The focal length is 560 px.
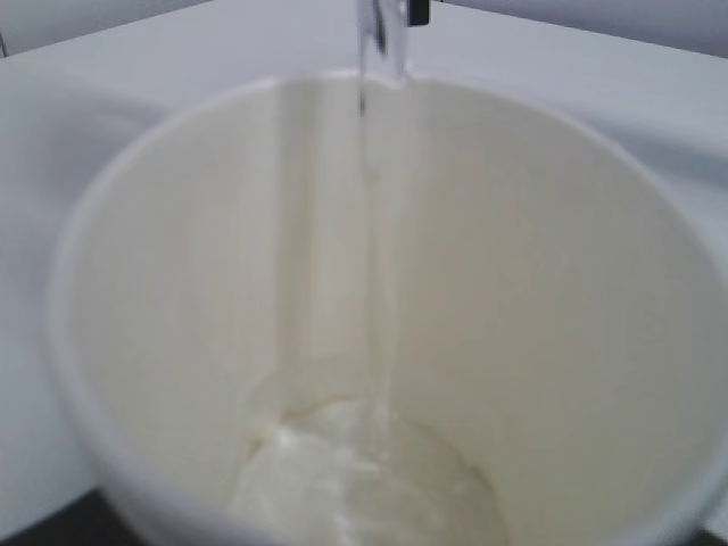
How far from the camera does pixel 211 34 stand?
474mm

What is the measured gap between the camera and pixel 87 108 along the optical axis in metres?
0.332

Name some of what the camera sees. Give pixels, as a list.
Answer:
- stream [375,228]
- inner wall [545,286]

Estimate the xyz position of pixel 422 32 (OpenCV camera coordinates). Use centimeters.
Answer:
(5.6, -21.1, 53.5)

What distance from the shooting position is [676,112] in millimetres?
404

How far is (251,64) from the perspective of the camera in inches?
16.66

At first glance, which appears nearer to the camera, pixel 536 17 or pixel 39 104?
pixel 39 104

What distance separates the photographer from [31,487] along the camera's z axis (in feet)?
0.469

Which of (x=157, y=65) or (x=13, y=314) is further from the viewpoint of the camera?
(x=157, y=65)

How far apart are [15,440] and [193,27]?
1.364ft

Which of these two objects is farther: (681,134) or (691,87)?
(691,87)

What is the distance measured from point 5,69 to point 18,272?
233 millimetres

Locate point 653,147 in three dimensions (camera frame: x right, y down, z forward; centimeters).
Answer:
(18.0, -6.7, 35.1)

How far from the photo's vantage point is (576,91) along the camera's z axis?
42.6 cm

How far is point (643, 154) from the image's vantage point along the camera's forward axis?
1.122ft

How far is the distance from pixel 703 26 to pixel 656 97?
18.0 centimetres

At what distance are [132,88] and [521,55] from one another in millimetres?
323

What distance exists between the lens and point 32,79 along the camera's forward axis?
0.363m
